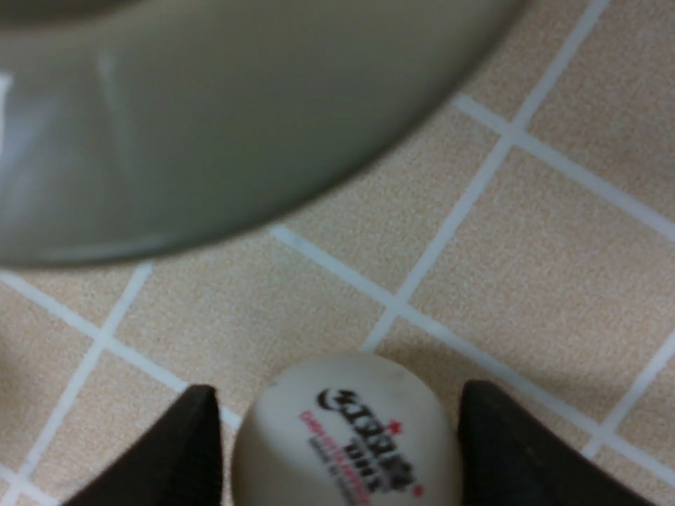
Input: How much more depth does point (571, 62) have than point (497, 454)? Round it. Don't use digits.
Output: Three centimetres
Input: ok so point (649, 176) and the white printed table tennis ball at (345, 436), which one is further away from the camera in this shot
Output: Point (649, 176)
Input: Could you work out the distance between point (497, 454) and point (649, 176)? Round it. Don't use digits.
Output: Six centimetres
